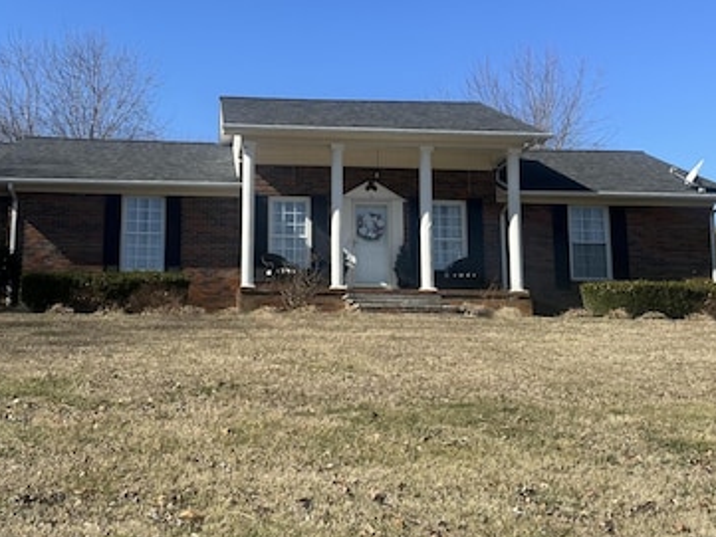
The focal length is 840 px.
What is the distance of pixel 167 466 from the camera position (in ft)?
16.5

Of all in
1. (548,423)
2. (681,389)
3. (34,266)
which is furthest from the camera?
(34,266)

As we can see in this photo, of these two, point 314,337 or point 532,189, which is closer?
point 314,337

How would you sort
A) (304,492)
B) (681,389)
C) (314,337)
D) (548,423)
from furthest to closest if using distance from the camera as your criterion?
(314,337) → (681,389) → (548,423) → (304,492)

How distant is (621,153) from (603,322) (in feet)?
28.8

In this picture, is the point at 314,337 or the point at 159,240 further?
the point at 159,240

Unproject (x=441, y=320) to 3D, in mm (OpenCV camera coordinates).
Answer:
(1418, 880, 14899)

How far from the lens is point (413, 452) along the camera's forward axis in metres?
5.62

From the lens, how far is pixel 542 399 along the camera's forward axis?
24.6ft

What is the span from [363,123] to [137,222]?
5416 millimetres

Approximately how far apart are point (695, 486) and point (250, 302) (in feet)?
38.3

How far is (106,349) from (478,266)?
37.4 feet

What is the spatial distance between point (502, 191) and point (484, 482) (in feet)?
48.8

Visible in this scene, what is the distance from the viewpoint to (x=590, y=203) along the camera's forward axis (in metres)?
20.1

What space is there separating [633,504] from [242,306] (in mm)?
11842

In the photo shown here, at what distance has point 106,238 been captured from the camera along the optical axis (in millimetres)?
17725

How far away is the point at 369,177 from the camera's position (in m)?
19.2

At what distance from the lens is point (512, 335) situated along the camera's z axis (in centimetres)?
1245

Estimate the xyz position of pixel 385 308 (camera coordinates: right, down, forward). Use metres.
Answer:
(0.50, 0.74, 16.21)

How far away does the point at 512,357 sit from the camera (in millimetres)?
9939

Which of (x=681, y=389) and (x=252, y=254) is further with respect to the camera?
(x=252, y=254)

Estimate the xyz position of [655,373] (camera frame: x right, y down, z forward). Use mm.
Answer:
(3020, 1060, 9093)

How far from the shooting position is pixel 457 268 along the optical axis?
19148mm
